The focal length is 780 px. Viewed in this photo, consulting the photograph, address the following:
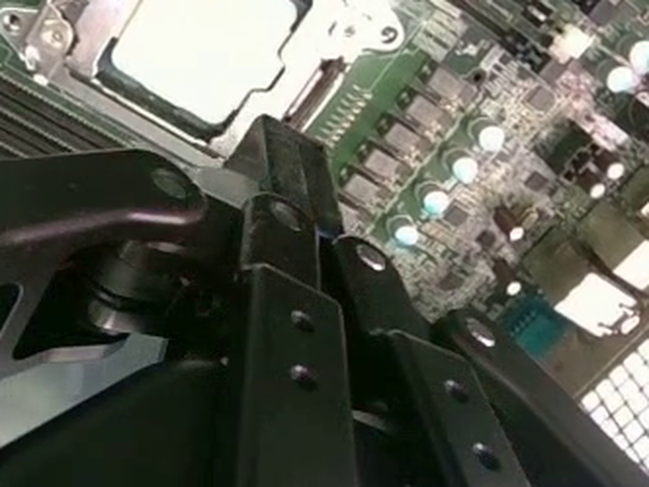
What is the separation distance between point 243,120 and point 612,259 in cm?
12.6

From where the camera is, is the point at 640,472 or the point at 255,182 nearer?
the point at 640,472

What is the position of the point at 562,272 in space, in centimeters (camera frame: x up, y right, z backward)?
(-0.9, 7.7, -26.7)

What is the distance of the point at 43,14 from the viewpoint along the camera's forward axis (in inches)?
8.17

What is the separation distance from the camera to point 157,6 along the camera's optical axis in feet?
0.68

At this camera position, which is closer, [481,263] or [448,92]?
[448,92]

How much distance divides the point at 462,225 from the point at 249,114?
0.09 meters

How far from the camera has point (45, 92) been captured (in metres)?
0.23

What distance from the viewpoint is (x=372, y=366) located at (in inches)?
4.15

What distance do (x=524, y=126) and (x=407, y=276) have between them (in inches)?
2.57

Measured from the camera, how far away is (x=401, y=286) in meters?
0.13

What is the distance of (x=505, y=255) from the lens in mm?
282

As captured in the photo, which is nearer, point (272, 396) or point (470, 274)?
point (272, 396)

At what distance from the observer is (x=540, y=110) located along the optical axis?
0.835 feet

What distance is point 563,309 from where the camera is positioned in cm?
26.1

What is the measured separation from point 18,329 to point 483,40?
183mm

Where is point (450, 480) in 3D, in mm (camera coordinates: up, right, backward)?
(-24, 13, -82)

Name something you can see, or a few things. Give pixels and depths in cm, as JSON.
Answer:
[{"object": "cpu", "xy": [208, 34], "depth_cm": 21.5}]
